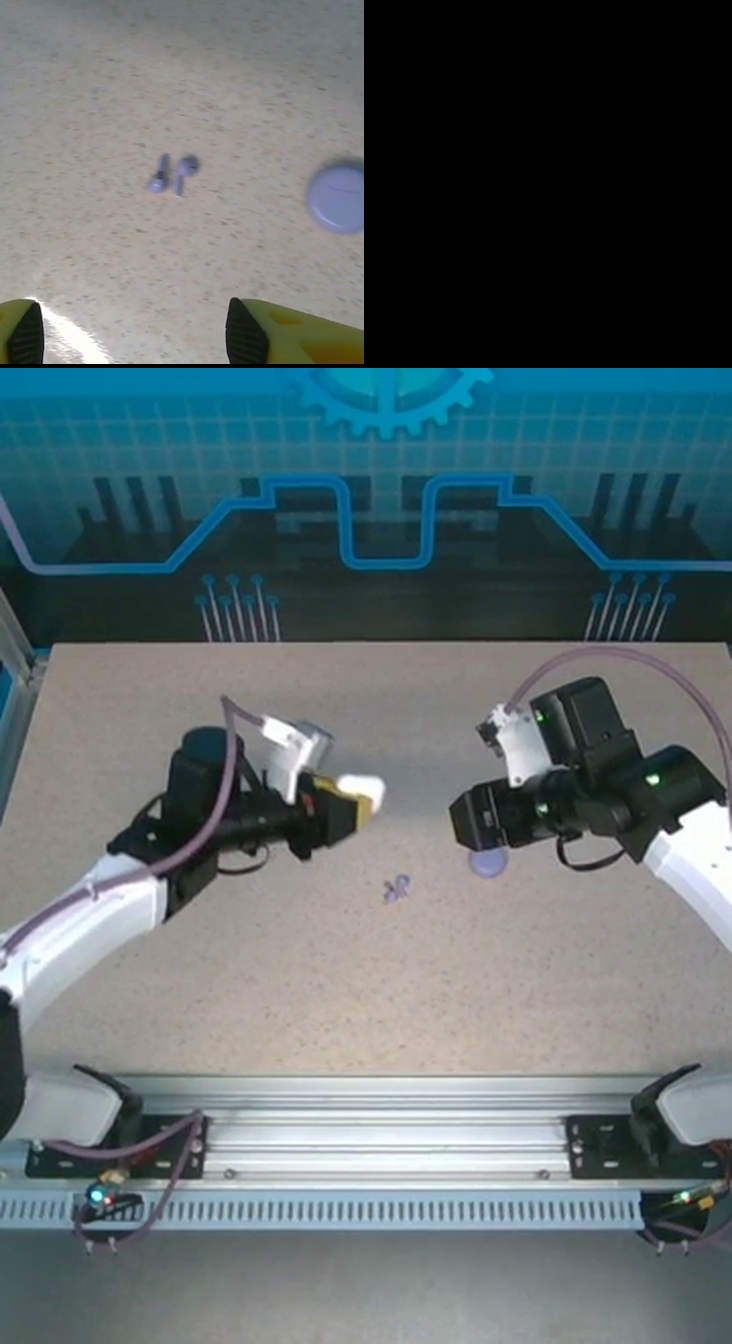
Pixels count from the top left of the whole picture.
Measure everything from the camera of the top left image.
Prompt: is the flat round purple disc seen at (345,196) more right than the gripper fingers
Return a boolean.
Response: True

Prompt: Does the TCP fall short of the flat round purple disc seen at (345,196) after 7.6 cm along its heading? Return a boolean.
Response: True

